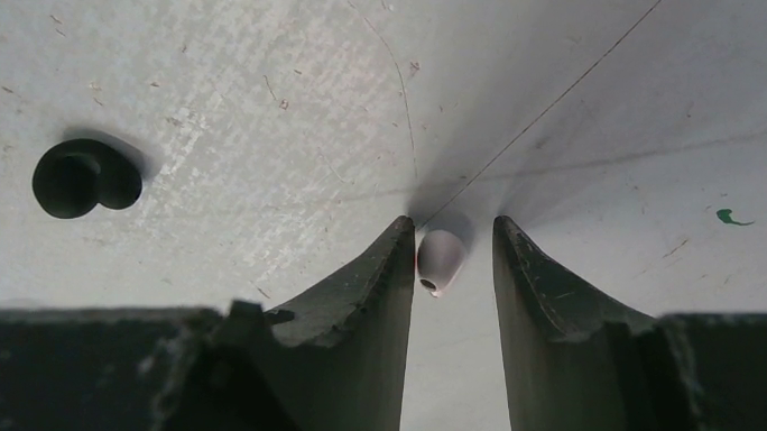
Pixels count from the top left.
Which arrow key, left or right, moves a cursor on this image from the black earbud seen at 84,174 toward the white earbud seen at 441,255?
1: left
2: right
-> 2: right
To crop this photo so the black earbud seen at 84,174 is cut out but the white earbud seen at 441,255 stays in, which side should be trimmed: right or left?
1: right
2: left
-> 2: left
